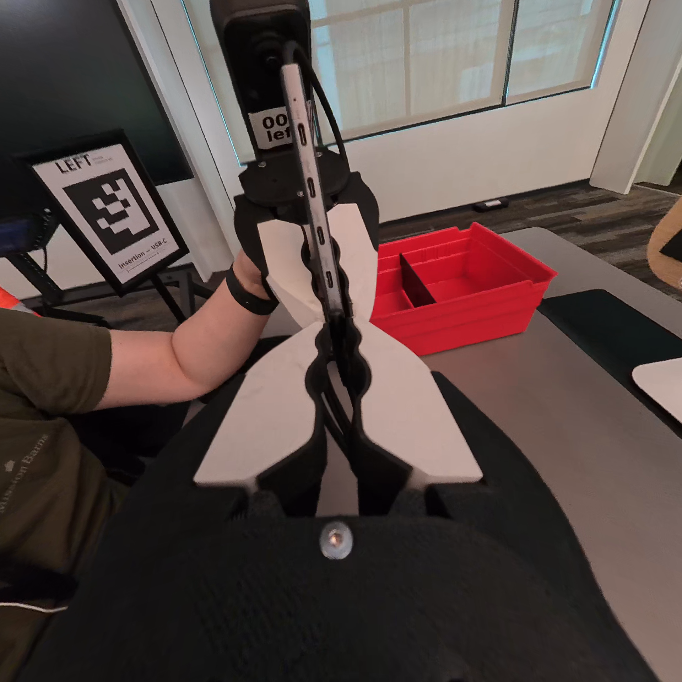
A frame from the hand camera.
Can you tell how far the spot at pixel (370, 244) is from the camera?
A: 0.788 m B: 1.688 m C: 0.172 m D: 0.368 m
C
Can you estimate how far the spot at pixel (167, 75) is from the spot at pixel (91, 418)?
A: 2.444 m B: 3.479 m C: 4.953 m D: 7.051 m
A
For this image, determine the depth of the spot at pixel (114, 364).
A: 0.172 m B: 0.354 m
B
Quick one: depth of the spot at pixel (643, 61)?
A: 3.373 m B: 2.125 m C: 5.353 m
B
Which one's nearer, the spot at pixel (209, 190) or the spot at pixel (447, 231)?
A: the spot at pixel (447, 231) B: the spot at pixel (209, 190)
A
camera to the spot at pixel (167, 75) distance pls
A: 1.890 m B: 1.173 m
A
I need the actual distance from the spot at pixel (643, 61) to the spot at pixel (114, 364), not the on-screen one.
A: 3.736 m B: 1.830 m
A
